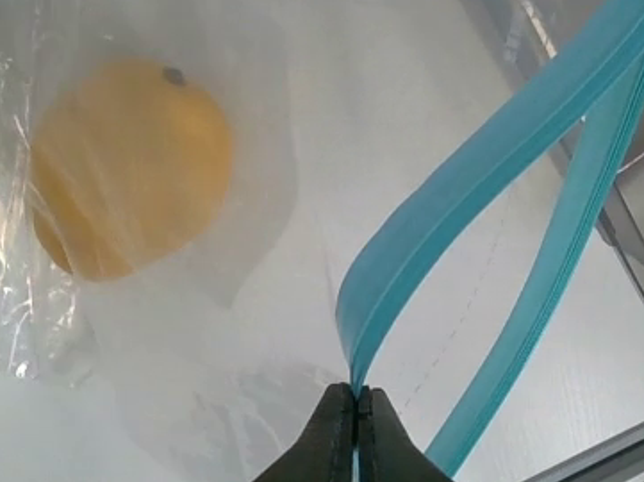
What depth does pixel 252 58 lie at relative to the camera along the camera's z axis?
0.989 feet

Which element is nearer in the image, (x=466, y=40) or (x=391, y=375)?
(x=466, y=40)

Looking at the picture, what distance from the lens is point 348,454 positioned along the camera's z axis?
10.2cm

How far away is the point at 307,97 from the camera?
31.3 centimetres

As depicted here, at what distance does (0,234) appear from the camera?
0.975 ft

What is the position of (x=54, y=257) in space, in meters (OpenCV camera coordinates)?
(-0.114, 0.008, 0.306)

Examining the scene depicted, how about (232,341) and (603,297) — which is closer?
(232,341)

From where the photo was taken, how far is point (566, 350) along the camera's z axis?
0.404 m

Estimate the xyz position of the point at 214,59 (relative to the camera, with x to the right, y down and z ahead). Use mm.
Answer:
(-43, -74, 298)

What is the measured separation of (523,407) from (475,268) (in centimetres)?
10.6

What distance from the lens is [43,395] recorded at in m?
0.324

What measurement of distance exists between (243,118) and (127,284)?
0.296 ft

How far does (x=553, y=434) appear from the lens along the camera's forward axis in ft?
1.394

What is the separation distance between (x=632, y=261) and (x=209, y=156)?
0.604 feet

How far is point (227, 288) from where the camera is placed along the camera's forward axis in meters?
0.332

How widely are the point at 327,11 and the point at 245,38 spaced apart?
0.037m

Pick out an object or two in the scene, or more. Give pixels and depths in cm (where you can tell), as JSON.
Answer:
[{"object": "orange fruit", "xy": [132, 168], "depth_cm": 30.2}, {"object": "zipper", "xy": [500, 147]}]

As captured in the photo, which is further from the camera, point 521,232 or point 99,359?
point 521,232
